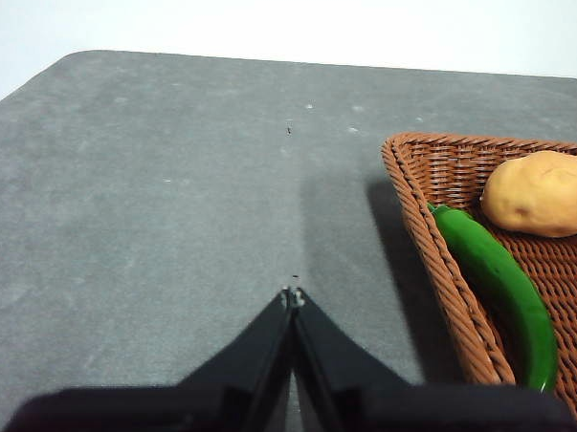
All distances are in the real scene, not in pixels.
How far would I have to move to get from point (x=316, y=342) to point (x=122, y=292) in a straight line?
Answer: 215 mm
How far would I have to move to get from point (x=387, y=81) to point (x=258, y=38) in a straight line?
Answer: 222 mm
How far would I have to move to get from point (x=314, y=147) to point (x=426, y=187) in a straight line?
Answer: 144 mm
